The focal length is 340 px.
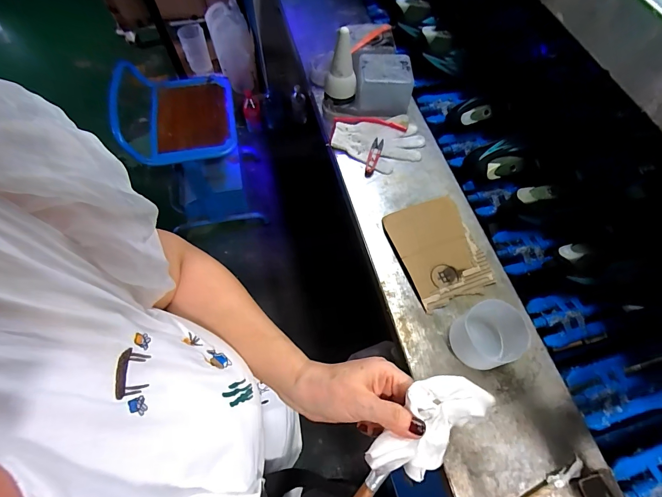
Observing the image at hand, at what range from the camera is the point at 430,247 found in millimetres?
662

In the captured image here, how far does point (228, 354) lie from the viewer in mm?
297

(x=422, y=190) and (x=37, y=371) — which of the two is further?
(x=422, y=190)

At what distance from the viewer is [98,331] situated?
194 millimetres

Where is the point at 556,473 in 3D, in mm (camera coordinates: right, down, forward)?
(335, 334, 508)

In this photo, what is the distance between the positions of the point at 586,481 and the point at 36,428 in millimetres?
671

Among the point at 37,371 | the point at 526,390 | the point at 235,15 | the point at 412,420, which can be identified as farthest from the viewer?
the point at 235,15

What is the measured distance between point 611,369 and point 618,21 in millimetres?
572

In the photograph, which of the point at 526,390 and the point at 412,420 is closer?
the point at 412,420

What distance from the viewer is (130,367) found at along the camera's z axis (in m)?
0.205

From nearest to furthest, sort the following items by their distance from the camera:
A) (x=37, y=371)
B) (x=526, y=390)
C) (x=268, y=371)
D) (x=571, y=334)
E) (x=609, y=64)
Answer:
1. (x=37, y=371)
2. (x=268, y=371)
3. (x=609, y=64)
4. (x=526, y=390)
5. (x=571, y=334)

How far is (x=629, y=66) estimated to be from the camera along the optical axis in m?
0.414

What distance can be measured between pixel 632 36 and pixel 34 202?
60.8cm

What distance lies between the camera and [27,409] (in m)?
0.161

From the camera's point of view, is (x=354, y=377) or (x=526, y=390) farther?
(x=526, y=390)

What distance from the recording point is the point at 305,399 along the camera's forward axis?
30.5 centimetres

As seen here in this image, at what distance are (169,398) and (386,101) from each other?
0.745 metres

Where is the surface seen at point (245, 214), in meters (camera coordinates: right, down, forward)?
(-0.381, -0.153, 1.535)

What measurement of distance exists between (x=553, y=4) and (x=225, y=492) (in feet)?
2.217

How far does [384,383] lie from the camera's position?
1.013 ft

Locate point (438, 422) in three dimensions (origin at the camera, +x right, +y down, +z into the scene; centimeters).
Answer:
(9.6, 15.5, 30.6)

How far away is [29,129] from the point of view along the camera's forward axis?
0.176 m

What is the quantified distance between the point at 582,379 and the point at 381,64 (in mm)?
751
